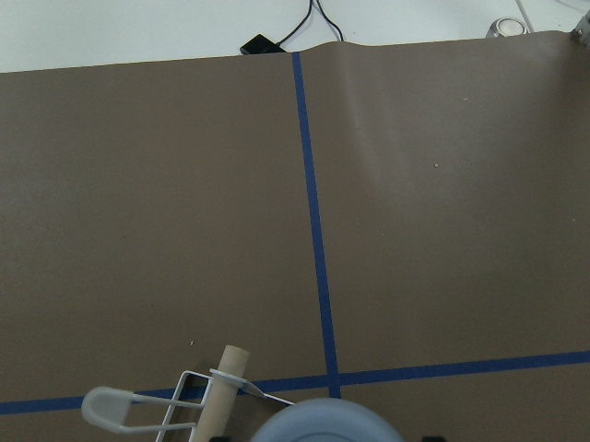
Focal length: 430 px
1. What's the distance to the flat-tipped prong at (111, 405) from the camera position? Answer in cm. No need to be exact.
23 cm
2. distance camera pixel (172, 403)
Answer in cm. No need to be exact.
36 cm
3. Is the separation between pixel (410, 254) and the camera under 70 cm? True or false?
true
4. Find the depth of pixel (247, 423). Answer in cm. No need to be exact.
36 cm
